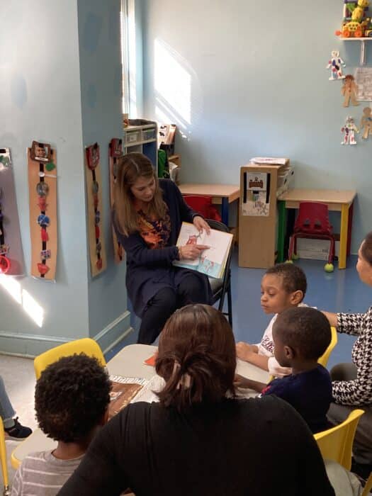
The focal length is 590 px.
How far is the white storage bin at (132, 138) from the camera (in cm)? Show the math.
Endpoints: (124, 137), (141, 137)
Actual size ≈ 13.7 cm
Size in pixels = 141 - 124 = 17 px
Distance from the camera = focal length · actual size / size in pixels = 590 · 13.7 / 17 = 475.5 cm
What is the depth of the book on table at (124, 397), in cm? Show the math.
Endpoints: (111, 376), (110, 417)
Actual size ≈ 12.5 cm
Size in pixels = √((111 - 110)² + (417 - 376)²) = 41 px
Distance from the camera = focal length · actual size / size in pixels = 590 · 12.5 / 41 = 179.9 cm
